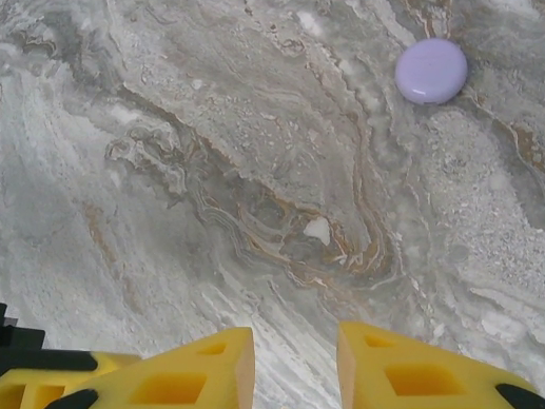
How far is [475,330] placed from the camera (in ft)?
0.837

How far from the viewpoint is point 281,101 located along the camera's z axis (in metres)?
0.340

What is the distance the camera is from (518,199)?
0.856ft

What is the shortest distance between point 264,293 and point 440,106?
0.189 m

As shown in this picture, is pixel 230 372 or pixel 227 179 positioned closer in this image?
pixel 230 372

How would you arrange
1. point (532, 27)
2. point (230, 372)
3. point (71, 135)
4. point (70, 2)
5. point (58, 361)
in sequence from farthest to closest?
point (70, 2), point (71, 135), point (532, 27), point (58, 361), point (230, 372)

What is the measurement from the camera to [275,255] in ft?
1.029

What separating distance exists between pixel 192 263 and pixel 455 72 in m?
0.245

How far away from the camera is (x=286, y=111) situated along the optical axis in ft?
1.105

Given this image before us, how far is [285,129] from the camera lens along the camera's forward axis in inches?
13.15

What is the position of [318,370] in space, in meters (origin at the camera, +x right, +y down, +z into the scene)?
(0.032, 0.114, 0.285)

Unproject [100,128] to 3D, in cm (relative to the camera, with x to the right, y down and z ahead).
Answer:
(-16.8, -7.5, 40.7)

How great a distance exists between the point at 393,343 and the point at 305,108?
0.273m

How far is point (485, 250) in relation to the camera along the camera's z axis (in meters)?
0.262

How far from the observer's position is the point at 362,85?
0.317 meters

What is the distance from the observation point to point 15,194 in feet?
1.409

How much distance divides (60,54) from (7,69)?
0.079 m

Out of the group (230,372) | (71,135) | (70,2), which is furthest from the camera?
(70,2)

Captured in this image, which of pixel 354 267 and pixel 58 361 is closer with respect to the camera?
pixel 58 361

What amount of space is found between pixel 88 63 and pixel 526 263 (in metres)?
0.439

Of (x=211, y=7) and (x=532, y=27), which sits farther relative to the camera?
(x=211, y=7)

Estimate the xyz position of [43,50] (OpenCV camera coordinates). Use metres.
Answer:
(-0.258, -0.175, 0.465)

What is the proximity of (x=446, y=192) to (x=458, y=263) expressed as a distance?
0.158 feet
